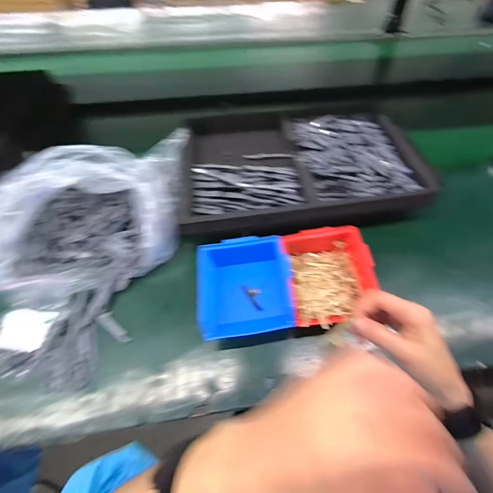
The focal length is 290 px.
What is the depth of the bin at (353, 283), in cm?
44.9
